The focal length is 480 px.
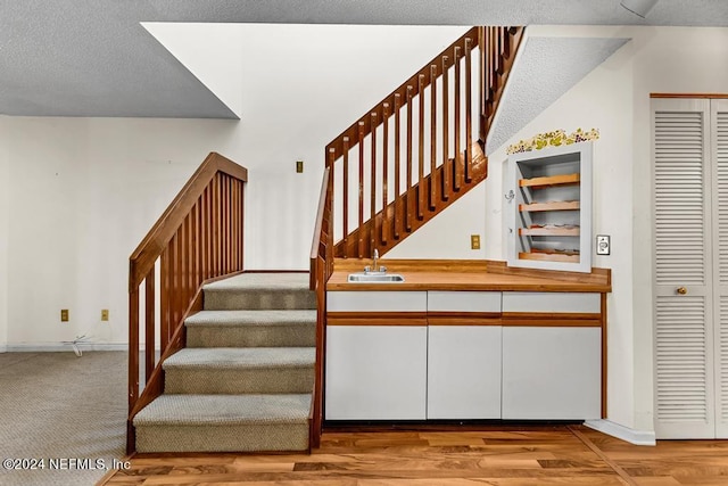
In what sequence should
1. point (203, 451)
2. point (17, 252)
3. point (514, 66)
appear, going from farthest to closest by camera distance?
point (17, 252), point (514, 66), point (203, 451)

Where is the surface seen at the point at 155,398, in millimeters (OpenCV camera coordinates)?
(-1167, 871, 2666)

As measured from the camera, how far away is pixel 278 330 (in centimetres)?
307

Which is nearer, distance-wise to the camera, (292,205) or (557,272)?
(557,272)

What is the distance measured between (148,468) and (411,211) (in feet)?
8.18

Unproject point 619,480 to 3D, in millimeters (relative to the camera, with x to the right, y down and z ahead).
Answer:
(1200, 1117, 2240)

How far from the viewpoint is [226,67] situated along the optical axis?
4078mm

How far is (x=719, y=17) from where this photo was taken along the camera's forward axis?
254 centimetres

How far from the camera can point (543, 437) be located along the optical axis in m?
2.73

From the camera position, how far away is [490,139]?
3.62 meters

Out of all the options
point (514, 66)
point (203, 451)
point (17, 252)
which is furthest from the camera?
point (17, 252)

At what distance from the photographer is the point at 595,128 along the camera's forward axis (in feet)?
9.37

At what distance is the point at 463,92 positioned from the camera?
14.0 feet

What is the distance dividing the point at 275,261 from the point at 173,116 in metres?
1.64

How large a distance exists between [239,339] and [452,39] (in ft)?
11.1

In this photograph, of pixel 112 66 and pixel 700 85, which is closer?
pixel 700 85

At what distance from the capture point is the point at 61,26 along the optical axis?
8.53 feet

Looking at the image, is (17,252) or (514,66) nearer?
(514,66)

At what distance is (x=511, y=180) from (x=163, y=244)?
2.36 meters

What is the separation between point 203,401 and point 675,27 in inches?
132

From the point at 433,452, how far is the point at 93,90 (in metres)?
3.56

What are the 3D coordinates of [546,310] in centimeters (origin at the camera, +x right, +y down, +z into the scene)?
(109, 40, 284)

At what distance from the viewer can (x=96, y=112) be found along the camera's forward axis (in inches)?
169
